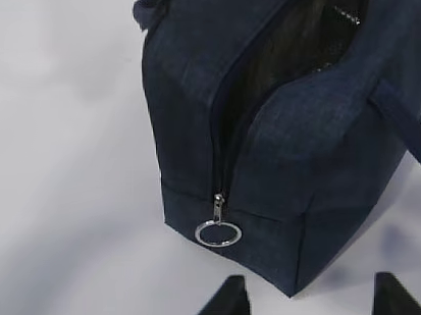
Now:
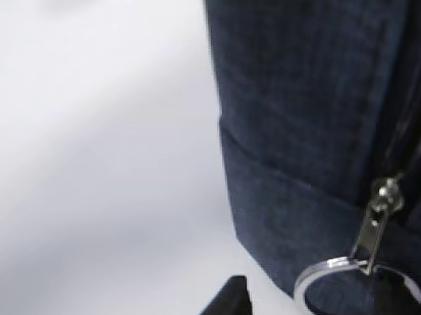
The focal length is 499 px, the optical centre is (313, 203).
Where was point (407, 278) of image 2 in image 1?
[234, 224]
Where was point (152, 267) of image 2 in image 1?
[123, 246]
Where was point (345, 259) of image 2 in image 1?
[211, 221]
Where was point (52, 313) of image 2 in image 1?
[77, 276]
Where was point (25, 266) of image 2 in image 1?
[54, 258]
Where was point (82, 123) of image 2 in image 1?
[59, 179]
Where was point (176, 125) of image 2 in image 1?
[116, 172]
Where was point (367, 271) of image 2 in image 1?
[219, 224]
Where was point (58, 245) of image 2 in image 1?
[69, 245]
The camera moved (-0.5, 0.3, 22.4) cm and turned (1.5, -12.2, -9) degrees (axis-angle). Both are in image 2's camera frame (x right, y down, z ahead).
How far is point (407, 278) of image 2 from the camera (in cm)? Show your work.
In image 1: (234, 224)
Lens distortion: small
With the camera's turn undone = (234, 224) rotated by (-1.5, 12.2, 9) degrees = (337, 233)
Parallax in x = 337 − 407 = -70 px
Pixels from centre = 337 − 313 = 24 px
Depth = (focal length × move right − pixels from centre × move ahead) / parallax = (499 × (-0.5) − 24 × 22.4) / (-70) = (-249.5 − 537.6) / (-70) = -787.1 / (-70) = 11.2 cm
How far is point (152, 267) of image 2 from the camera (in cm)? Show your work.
In image 1: (123, 246)
Lens distortion: small
With the camera's turn undone = (123, 246) rotated by (-1.5, 12.2, 9) degrees = (231, 236)
Parallax in x = 231 − 152 = 79 px
Pixels from centre = 231 − 313 = -82 px
Depth = (focal length × move right − pixels from centre × move ahead) / parallax = (499 × (-0.5) − (-82) × 22.4) / 79 = (-249.5 − (-1836.8)) / 79 = 1587.3 / 79 = 20.1 cm
